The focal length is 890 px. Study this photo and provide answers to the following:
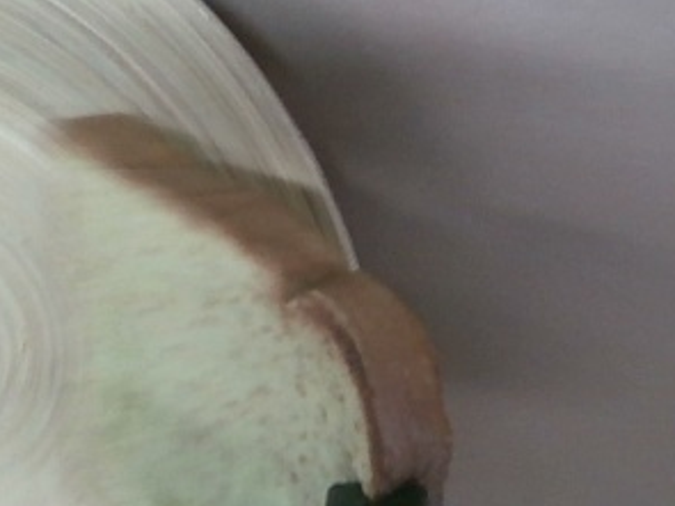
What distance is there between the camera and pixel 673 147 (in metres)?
0.264

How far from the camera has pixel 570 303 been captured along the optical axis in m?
0.280

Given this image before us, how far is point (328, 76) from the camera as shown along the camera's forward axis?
0.267 m

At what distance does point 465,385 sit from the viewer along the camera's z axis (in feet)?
0.956

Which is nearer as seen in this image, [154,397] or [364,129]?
[154,397]

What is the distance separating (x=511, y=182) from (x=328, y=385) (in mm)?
135

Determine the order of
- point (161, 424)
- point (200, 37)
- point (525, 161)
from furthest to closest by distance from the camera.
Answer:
point (525, 161)
point (200, 37)
point (161, 424)

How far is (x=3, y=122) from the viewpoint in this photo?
0.869 feet

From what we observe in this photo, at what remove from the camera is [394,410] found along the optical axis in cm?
15.0

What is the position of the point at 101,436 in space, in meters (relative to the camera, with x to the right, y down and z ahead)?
(-0.054, 0.043, 0.216)

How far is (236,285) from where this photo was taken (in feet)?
0.580

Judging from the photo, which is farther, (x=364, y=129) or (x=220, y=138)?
(x=364, y=129)

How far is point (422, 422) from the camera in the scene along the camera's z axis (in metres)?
0.154

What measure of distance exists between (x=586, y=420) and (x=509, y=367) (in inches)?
1.30

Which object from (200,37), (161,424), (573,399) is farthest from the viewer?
(573,399)

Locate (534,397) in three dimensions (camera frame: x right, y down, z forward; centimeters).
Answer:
(6.6, 4.8, 29.1)

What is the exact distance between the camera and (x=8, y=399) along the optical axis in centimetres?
29.7

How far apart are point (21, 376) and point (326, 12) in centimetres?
14.9

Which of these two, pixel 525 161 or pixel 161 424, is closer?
pixel 161 424

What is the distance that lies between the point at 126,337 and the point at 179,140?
2.55 inches

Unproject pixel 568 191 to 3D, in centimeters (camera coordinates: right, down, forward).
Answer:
(7.2, -1.9, 27.0)

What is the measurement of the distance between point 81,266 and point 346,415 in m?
0.100

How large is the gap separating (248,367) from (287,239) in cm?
2.9
